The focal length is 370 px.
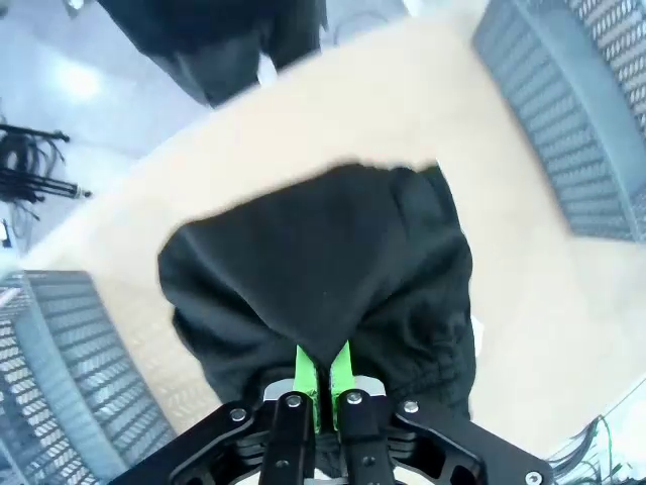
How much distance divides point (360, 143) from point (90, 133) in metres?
1.41

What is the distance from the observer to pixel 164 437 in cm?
37.1

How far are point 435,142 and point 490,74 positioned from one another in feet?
0.39

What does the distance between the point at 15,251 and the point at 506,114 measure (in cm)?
191.8

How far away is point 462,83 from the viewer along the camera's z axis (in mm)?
369

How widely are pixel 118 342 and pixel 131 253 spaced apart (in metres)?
0.11

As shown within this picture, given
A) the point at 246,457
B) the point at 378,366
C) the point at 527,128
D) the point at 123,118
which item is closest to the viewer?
the point at 246,457

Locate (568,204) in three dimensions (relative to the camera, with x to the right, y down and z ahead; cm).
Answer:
(28.5, -4.4, 34.9)

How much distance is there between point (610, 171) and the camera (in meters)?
0.25

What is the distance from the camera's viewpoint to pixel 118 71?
4.186 ft

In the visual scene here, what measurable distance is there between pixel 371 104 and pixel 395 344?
0.30 meters

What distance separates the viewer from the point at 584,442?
508 mm

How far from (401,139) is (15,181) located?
143.1cm

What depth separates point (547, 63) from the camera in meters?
0.26

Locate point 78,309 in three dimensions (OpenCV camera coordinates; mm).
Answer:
(-272, 74, 342)

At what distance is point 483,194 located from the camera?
0.37 m

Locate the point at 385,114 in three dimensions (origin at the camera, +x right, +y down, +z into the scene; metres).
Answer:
(0.070, -0.139, 0.375)

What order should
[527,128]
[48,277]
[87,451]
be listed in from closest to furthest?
[48,277] → [527,128] → [87,451]

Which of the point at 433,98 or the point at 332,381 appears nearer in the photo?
the point at 332,381

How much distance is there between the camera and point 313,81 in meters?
0.38

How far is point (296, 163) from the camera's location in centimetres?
38.2

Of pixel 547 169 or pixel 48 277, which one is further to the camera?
pixel 547 169
